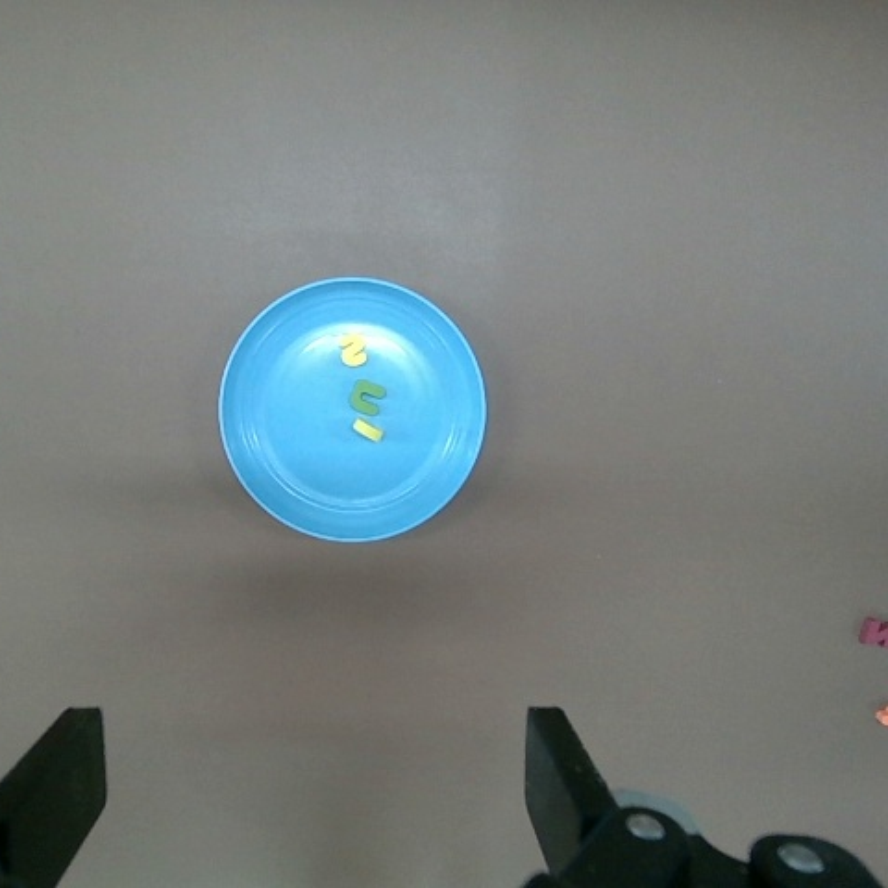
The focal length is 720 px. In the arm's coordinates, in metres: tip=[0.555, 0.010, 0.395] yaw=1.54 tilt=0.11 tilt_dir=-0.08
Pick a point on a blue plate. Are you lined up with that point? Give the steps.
Blue plate: at (350, 407)
Spot straight below the gripper: (352, 433)
Gap right in the image ≈ -0.001 m
Gap up in the image ≈ 0.020 m
Image right, in the arm's axes = (cos(yaw), sin(yaw)) = (cos(1.54), sin(1.54)) = (0.031, 1.000)
Image up, in the arm's axes = (-sin(yaw), cos(yaw)) = (-1.000, 0.031)
Move = gap right × image right + gap up × image up = -0.001 × (0.031, 1.000) + 0.020 × (-1.000, 0.031) = (-0.020, 0.000) m
New position = tip + move = (0.555, 0.010) + (-0.020, 0.000) = (0.535, 0.010) m
Distance to move = √((-0.020)² + 0.000²) = 0.02000 m
Lined up (within 0.02 m)? 0.02000 ≥ 0.02, so no
